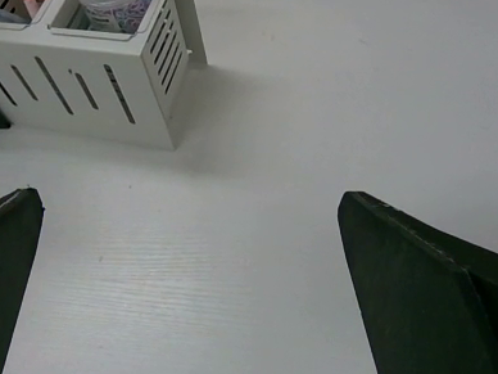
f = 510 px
1. To center the gripper on the white organiser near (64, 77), go left or right?
left
2. I need the approach-axis distance from the fingertips to the white organiser. Give it in mm. A rough figure will do. Digits only.
219
